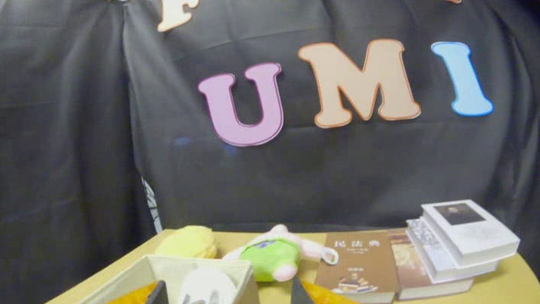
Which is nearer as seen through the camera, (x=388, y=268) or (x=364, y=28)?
(x=388, y=268)

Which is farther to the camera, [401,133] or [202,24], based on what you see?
[202,24]

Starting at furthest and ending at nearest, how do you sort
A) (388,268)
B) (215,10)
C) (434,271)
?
(215,10), (388,268), (434,271)

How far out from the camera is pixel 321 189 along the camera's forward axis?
2.697ft

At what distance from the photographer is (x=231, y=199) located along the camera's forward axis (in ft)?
2.929

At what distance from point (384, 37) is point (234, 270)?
891 millimetres

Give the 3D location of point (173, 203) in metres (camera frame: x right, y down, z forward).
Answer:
(-0.396, 0.235, 0.951)

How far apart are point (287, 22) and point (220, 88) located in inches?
14.92

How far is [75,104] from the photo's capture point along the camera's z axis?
0.679 meters

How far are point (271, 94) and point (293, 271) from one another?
632 mm

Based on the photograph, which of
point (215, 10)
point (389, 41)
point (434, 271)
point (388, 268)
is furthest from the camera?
point (215, 10)

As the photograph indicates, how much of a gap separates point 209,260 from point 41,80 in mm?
847

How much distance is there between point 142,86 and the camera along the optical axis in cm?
91.8

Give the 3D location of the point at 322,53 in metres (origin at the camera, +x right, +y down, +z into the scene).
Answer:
(0.186, -0.384, 0.777)

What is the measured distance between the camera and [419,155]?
731 millimetres

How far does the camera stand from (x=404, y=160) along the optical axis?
2.453 ft

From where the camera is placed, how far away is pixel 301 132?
82.1 centimetres

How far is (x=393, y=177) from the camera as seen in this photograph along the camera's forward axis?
0.760 metres

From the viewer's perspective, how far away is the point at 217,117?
887 millimetres

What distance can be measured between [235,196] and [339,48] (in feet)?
2.326

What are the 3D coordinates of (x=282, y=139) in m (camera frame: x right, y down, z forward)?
(0.044, -0.051, 0.838)

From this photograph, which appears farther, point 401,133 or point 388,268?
point 401,133

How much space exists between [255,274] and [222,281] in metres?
0.179
